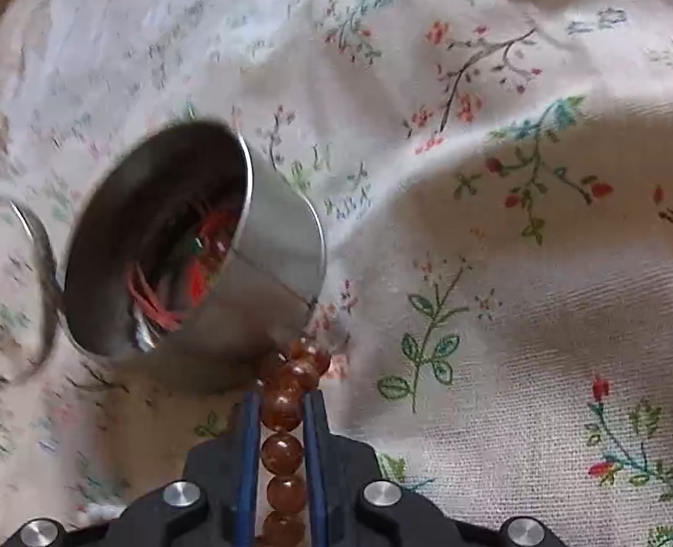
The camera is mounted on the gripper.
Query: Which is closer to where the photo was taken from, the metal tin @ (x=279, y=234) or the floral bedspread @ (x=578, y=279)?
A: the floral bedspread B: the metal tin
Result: A
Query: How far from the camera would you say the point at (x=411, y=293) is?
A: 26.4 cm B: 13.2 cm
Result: B
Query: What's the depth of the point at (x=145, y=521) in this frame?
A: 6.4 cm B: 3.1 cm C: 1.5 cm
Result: A
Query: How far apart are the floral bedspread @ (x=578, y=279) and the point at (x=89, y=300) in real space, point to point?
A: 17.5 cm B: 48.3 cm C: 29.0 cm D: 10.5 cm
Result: A
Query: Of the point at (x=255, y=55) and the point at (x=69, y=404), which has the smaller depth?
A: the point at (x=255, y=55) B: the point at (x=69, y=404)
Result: B
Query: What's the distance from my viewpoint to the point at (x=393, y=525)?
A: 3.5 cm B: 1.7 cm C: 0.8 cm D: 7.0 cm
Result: D
